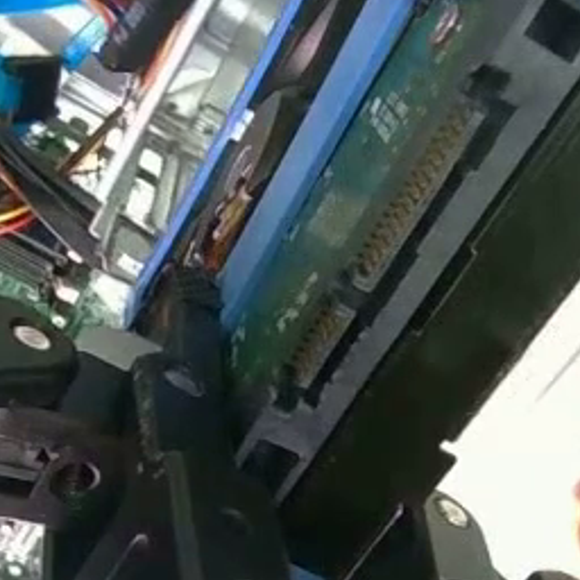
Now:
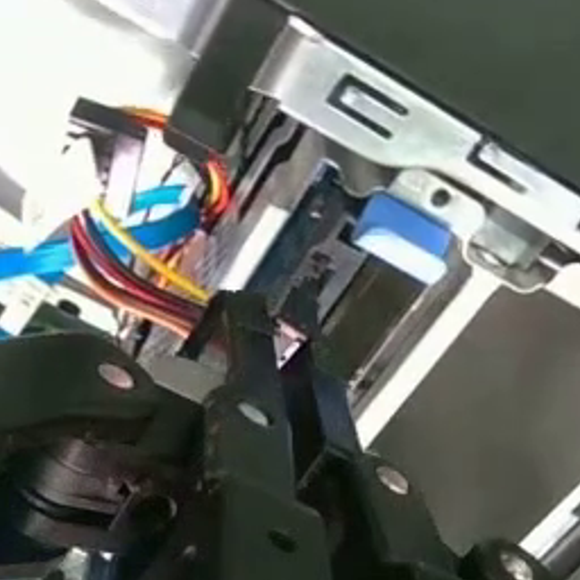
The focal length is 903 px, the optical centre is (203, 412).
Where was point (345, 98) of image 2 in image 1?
out of view
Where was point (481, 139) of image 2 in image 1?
out of view
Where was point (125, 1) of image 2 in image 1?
out of view
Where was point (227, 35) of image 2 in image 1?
out of view
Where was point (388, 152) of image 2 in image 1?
out of view
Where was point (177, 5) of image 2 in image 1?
out of view
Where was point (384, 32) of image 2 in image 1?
out of view
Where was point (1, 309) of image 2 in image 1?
hidden
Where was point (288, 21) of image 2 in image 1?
out of view
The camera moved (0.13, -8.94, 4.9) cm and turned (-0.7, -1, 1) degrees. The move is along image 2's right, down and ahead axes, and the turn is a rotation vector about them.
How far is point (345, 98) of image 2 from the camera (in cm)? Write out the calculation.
Match in image 1: out of view, so can't triangulate
Estimated depth ≈ 13.5 cm
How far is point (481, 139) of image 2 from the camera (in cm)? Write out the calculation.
Match in image 1: out of view, so can't triangulate
Estimated depth ≈ 13.8 cm
